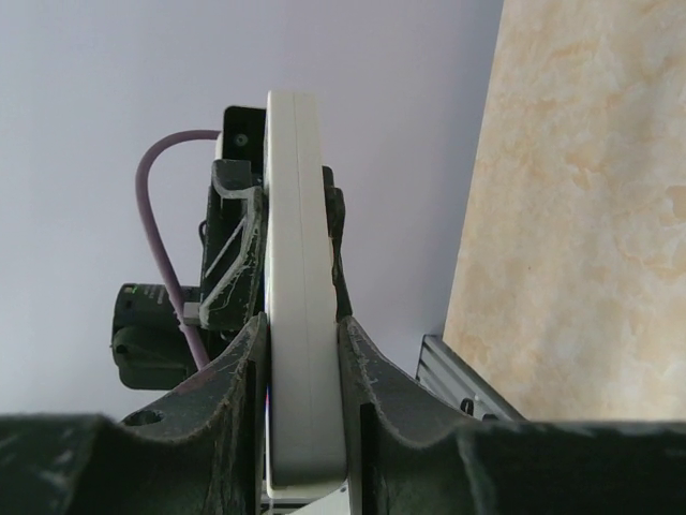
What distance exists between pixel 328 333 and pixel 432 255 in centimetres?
60.9

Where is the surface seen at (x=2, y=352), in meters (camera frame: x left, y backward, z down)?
(0.479, -0.623, 0.134)

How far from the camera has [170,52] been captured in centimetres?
58.0

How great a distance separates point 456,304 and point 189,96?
0.459m

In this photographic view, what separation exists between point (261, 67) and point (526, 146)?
34.8 centimetres

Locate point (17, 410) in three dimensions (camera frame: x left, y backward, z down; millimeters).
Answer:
(475, -646, 223)

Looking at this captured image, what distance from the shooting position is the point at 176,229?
0.631 m

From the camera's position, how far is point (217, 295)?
0.634 ft

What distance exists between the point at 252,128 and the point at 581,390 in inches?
14.26

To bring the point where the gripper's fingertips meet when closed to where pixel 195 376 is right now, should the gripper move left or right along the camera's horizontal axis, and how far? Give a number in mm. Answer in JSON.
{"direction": "left", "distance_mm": 19}

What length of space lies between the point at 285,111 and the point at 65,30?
53.4 cm

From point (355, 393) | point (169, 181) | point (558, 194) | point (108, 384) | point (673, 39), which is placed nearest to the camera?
point (355, 393)

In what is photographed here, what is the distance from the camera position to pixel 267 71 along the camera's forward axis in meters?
0.610

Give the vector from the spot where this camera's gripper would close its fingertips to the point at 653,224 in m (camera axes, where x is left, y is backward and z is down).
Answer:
(-0.251, -0.218, -0.047)

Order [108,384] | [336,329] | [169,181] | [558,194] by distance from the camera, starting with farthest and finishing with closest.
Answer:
[108,384], [169,181], [558,194], [336,329]

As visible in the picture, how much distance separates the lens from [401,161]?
0.675 m

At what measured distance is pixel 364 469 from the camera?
83mm

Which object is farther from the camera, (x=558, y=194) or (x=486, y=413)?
(x=486, y=413)

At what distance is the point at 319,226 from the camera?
150 millimetres

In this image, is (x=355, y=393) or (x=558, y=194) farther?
(x=558, y=194)

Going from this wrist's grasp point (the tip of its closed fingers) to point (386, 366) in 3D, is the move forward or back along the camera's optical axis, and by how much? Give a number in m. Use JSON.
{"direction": "back", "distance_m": 0.047}

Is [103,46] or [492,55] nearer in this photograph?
[103,46]

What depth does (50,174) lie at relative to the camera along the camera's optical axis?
583 millimetres

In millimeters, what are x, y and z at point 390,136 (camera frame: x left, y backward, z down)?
(-67, -664, -171)

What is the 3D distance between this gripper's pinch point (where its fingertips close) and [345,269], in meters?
0.551

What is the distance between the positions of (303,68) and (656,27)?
392mm

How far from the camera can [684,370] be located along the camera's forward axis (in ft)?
1.092
